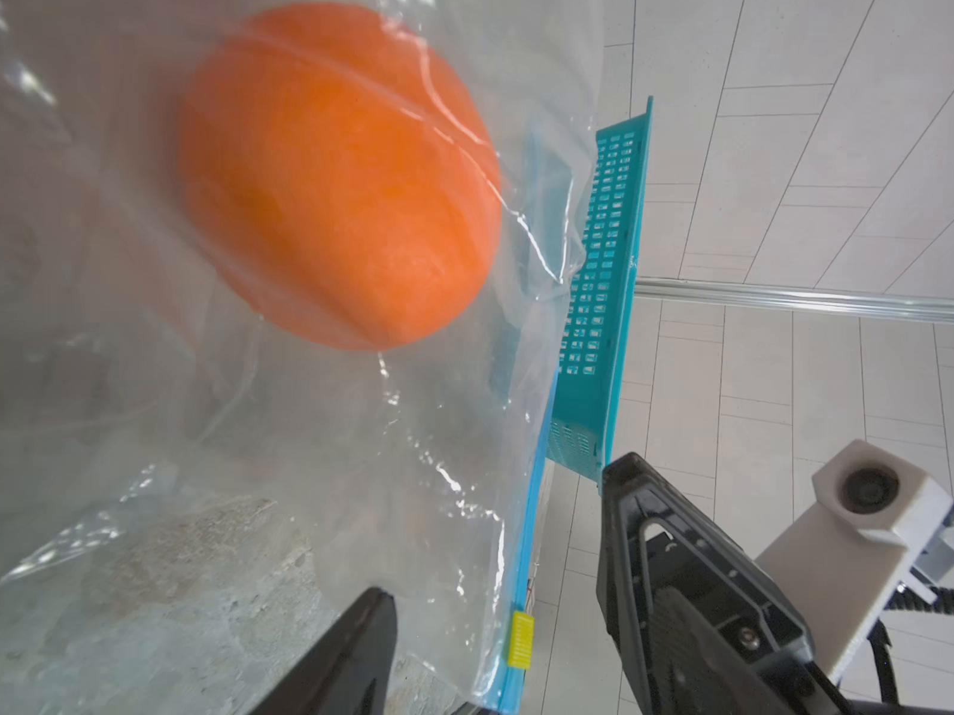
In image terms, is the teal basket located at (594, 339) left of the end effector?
no
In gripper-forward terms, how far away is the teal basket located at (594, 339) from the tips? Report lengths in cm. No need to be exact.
about 24 centimeters
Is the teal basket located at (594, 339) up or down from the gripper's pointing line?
down
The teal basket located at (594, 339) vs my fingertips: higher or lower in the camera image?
higher
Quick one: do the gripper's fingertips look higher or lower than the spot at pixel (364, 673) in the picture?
higher
